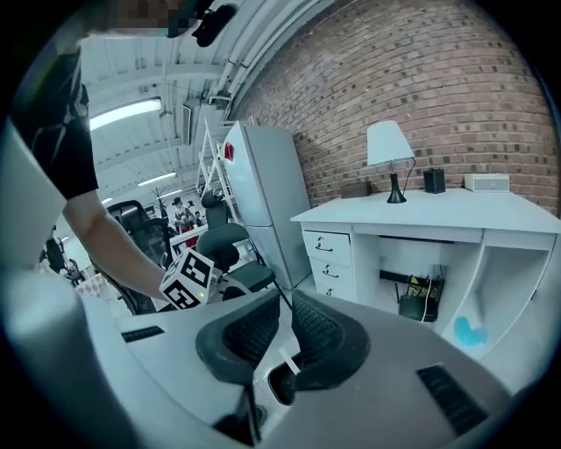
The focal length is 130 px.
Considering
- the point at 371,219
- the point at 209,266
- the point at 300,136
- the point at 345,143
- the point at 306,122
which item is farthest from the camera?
the point at 300,136

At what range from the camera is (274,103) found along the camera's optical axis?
119.9cm

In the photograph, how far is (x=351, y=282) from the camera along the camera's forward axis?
65.5 centimetres

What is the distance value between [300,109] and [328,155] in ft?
1.837

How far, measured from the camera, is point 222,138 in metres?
1.478

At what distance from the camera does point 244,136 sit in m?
0.859

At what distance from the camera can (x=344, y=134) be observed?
86.6cm

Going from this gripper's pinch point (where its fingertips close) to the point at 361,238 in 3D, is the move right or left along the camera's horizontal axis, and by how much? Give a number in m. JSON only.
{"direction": "right", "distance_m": 0.417}

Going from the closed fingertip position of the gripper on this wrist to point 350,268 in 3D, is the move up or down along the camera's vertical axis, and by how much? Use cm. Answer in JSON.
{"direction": "down", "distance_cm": 17.3}

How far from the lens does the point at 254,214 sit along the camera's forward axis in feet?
3.699

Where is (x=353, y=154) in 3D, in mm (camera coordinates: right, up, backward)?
(549, 545, -881)

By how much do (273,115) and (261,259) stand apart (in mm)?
1596

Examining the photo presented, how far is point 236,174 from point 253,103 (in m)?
1.280

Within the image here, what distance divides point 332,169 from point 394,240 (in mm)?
745

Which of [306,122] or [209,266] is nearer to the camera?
[209,266]

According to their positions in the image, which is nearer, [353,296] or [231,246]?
[353,296]

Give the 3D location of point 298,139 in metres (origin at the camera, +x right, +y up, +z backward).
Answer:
(0.162, 0.866, -1.201)

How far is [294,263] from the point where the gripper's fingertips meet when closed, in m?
1.147

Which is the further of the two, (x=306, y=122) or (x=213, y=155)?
(x=213, y=155)

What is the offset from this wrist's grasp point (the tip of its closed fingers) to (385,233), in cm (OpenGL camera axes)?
(41.2, 2.0, -34.0)

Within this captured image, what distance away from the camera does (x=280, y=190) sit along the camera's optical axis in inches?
42.54

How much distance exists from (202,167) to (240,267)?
1.936 metres

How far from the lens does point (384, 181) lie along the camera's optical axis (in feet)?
2.585

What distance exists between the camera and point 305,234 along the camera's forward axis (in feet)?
2.628

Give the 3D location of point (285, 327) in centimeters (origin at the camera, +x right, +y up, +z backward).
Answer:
(2.1, -76.3, -84.8)

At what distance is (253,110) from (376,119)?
1.608 meters

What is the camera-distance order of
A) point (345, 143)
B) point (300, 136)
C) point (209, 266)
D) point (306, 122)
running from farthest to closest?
point (300, 136) → point (306, 122) → point (345, 143) → point (209, 266)
